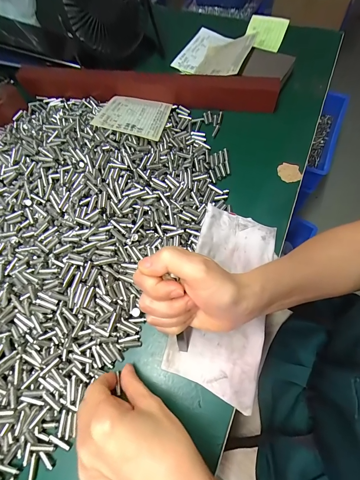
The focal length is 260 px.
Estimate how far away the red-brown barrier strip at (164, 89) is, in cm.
38.8
